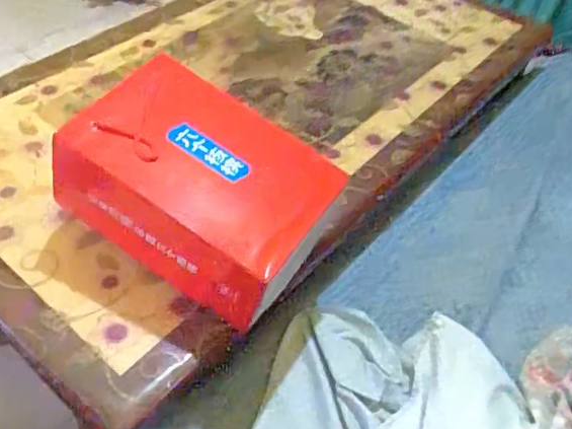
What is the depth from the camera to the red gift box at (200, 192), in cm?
81.0
